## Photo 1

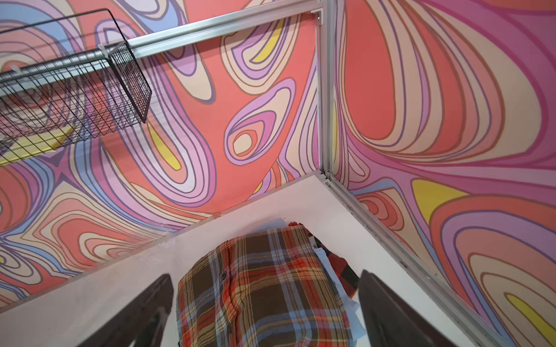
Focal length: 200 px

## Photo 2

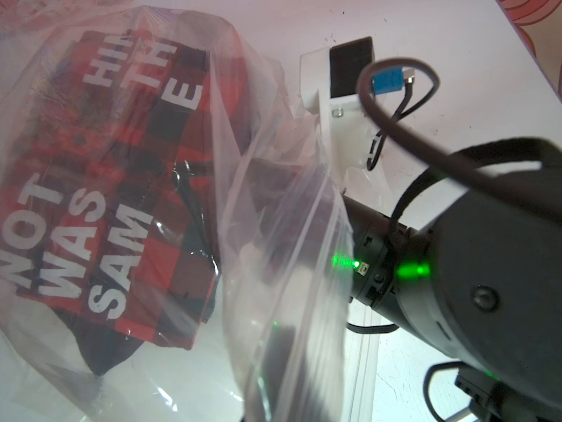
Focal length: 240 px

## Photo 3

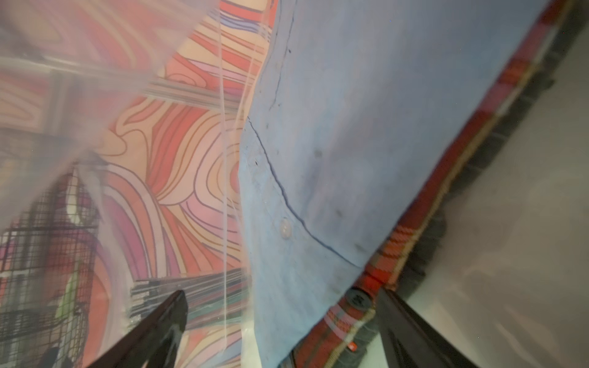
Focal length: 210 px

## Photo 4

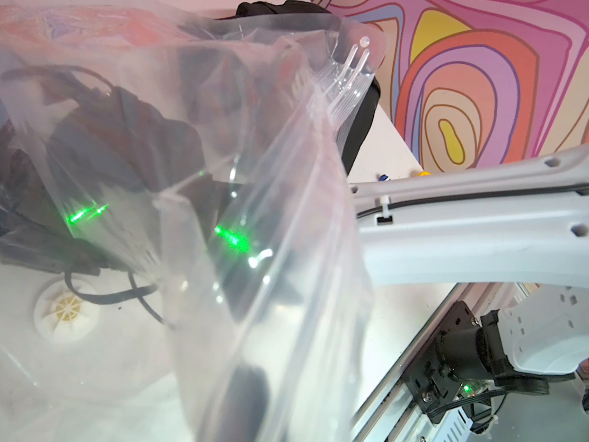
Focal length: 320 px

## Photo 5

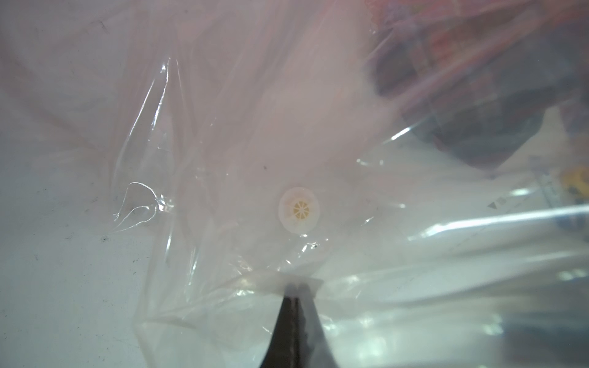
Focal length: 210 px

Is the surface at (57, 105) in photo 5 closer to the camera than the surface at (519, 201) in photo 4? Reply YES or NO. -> NO
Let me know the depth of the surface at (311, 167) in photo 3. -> around 0.12 m
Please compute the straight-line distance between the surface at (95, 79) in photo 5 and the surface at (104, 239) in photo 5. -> around 0.16 m
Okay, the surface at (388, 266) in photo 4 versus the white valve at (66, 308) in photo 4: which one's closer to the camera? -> the surface at (388, 266) in photo 4
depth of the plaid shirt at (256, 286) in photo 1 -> around 0.29 m
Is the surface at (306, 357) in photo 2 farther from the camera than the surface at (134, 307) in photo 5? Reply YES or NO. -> NO
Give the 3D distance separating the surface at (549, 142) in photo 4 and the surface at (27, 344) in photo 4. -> around 0.80 m
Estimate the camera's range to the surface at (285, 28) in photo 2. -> around 0.38 m
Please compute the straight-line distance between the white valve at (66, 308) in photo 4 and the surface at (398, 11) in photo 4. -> around 0.79 m
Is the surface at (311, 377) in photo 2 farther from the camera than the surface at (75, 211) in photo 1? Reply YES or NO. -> NO
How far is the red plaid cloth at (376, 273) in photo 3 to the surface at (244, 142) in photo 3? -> around 0.22 m
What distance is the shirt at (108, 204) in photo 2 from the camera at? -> around 0.22 m
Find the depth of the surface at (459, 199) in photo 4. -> around 0.19 m
